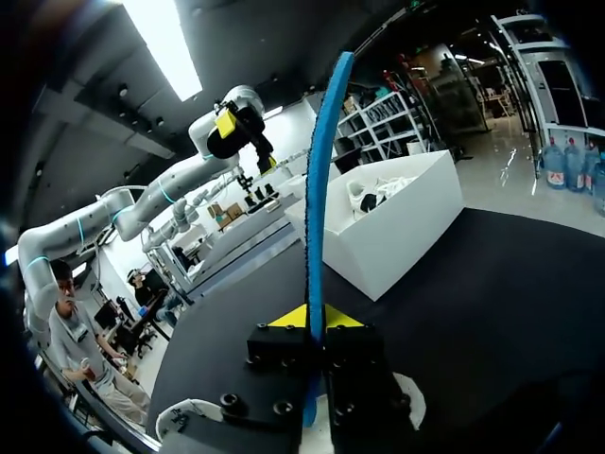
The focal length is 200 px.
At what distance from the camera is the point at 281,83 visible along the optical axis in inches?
149.91

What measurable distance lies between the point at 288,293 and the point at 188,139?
4.823 m

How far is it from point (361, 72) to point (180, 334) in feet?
12.391

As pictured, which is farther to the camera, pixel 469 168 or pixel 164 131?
pixel 164 131

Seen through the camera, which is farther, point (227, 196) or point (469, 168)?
point (227, 196)

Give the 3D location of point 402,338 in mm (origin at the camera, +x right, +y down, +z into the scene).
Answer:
(114, 141, 221)

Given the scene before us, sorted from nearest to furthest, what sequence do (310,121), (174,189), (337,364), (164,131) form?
1. (337,364)
2. (174,189)
3. (164,131)
4. (310,121)

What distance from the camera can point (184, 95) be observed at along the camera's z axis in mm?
1455

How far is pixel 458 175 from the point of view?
2115 mm

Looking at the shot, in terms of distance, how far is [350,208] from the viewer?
65.9cm

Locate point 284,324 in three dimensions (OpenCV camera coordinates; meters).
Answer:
(-0.016, 0.045, 0.089)

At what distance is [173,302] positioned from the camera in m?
2.059

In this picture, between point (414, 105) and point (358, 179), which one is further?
point (414, 105)

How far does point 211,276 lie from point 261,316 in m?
0.753

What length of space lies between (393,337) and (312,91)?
5.336 m

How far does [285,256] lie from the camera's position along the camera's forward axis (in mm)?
680

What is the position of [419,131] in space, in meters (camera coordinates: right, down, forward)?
(1.587, -1.565, 2.503)

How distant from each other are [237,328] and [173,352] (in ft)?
1.098

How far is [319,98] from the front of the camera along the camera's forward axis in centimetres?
421.2

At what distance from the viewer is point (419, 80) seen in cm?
205.5

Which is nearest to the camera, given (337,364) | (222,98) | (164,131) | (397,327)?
(337,364)

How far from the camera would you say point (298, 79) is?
389.8 centimetres

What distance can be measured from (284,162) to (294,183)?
2.483 meters
